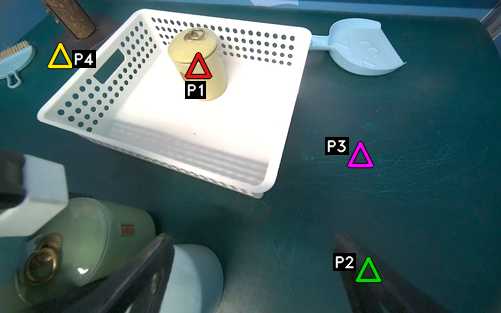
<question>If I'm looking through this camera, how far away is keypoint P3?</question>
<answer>About 279 mm</answer>
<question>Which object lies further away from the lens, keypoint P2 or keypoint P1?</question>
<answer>Keypoint P1</answer>
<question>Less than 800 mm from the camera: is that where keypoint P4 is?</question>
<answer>Yes</answer>
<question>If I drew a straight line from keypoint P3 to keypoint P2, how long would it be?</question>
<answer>About 246 mm</answer>
